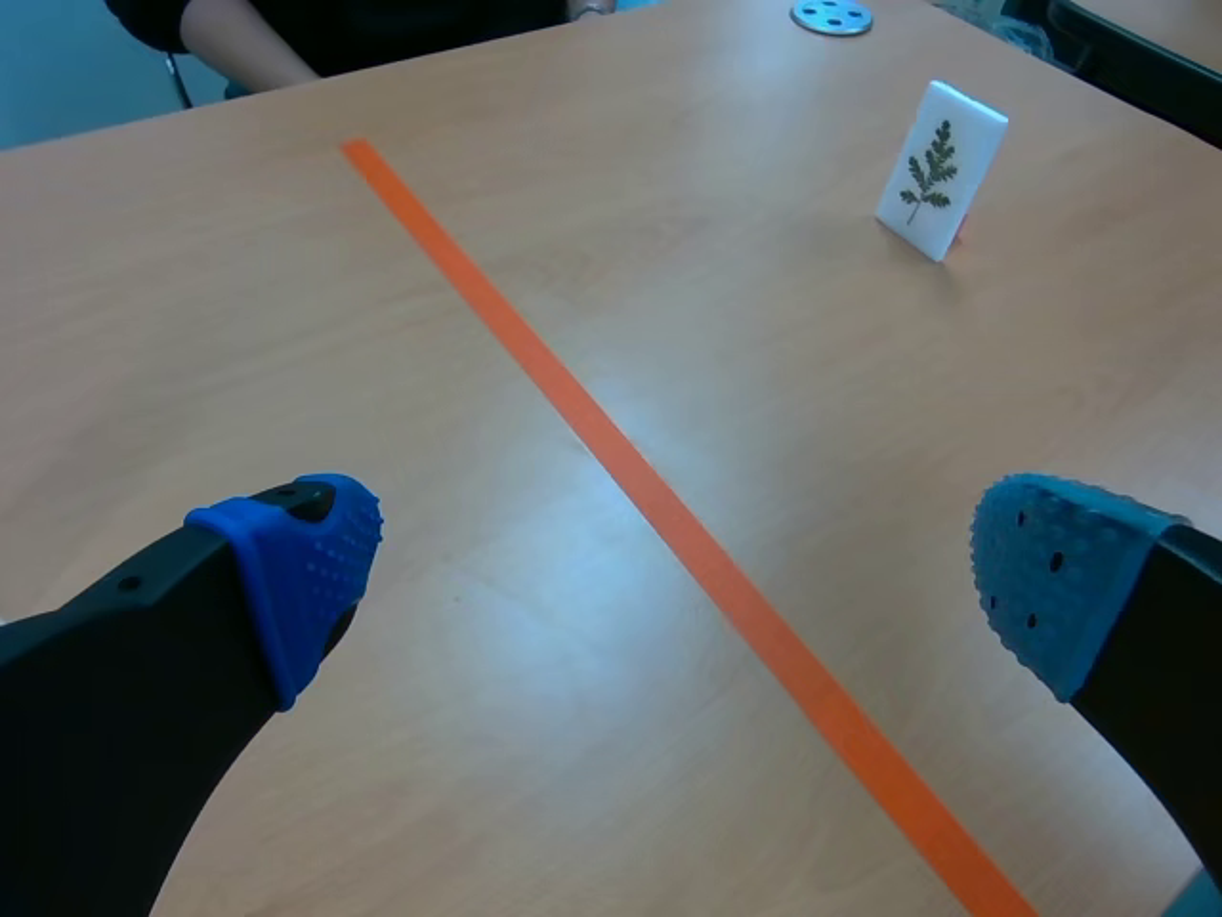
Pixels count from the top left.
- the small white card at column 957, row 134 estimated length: 8.8 centimeters
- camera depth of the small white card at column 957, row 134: 43.4 centimeters
